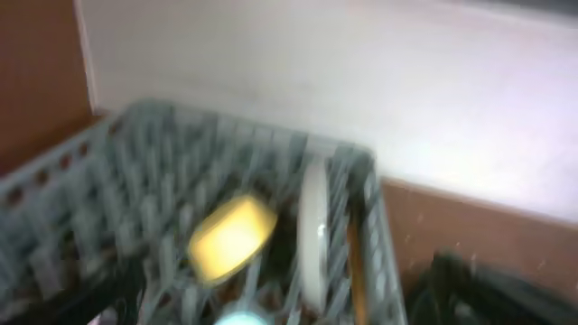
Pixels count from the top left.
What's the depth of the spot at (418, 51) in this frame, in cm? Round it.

55 cm

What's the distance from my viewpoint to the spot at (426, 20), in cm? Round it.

52 cm

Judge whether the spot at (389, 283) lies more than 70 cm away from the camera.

no

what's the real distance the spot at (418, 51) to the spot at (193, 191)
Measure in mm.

485 mm

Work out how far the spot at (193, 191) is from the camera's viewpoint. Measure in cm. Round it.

50 cm

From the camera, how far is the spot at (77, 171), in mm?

436 mm

